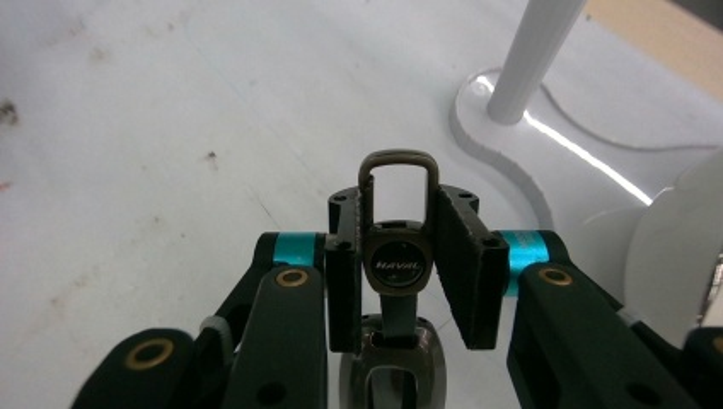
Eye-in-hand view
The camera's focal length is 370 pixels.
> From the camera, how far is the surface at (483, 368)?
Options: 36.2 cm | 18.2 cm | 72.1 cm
18.2 cm
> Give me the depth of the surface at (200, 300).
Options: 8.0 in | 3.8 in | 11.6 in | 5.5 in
8.0 in
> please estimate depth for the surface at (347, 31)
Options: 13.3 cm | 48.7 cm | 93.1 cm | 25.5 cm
25.5 cm
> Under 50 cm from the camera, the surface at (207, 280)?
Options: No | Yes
Yes
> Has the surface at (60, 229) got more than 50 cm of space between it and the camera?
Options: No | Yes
No
